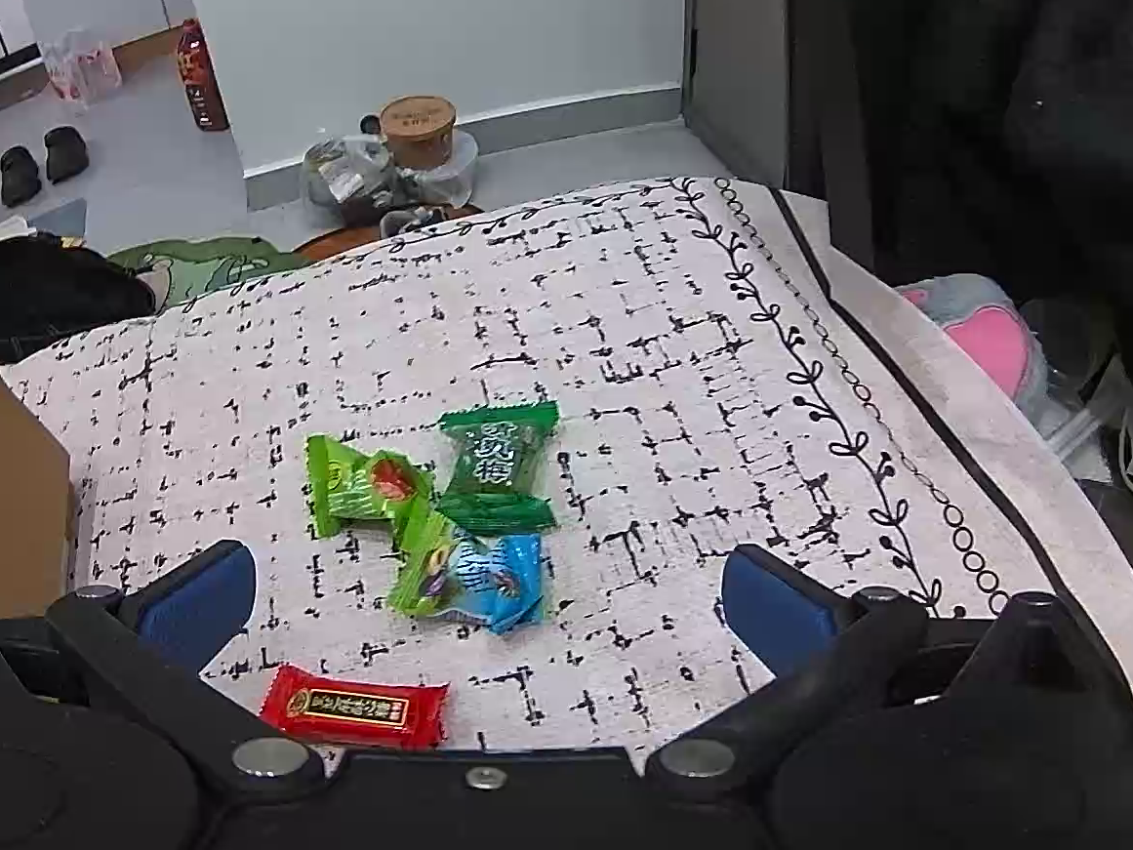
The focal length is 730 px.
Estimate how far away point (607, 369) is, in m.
0.359
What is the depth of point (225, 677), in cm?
27.6
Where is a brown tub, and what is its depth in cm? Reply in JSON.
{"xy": [418, 125], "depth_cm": 121.1}
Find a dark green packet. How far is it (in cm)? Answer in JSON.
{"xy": [501, 466], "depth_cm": 29.4}
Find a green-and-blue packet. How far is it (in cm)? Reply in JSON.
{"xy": [471, 579], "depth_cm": 26.9}
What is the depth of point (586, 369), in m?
0.359
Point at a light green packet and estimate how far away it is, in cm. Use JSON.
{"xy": [359, 486], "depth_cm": 29.8}
